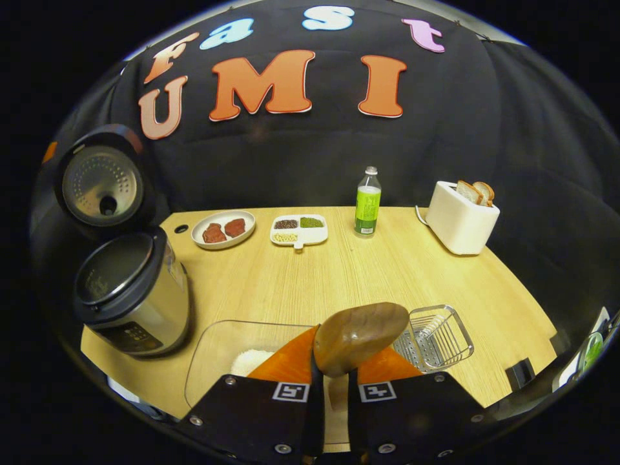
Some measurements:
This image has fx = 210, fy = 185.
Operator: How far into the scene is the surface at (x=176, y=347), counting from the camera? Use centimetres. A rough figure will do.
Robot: Roughly 25 cm.
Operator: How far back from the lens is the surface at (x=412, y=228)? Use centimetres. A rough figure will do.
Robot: Maybe 58 cm.
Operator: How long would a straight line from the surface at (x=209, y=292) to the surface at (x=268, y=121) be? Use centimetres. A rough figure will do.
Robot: Roughly 60 cm.
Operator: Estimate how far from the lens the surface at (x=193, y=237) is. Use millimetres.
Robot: Roughly 542 mm.
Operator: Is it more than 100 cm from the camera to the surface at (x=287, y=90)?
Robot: No.
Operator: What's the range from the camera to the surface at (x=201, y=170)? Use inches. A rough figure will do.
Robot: The depth is 28 in.
